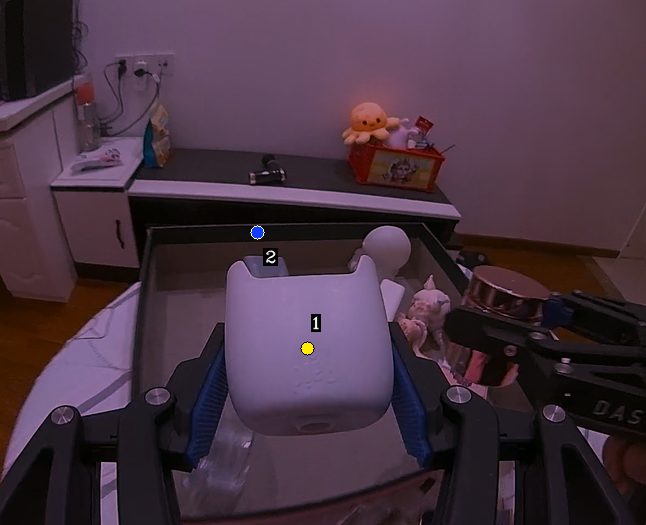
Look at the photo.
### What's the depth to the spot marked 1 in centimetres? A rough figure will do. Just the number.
8

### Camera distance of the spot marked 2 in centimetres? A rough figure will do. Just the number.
30

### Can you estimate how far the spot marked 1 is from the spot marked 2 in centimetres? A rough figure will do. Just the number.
22

